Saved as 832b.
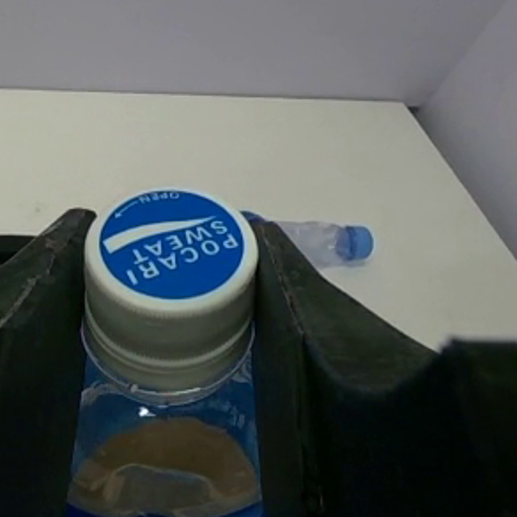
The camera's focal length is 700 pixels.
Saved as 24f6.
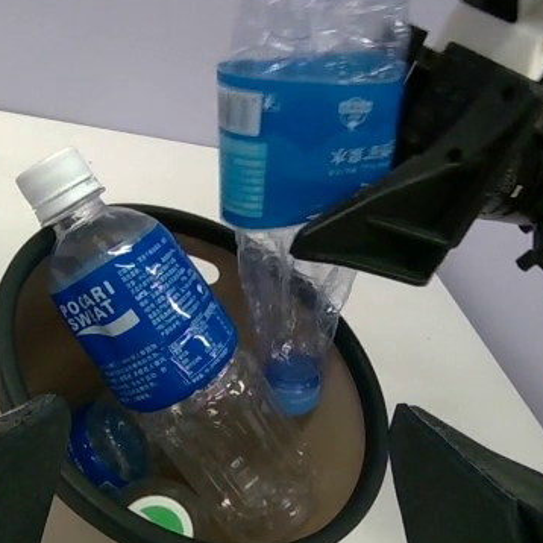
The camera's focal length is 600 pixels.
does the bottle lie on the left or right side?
left
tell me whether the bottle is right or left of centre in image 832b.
left
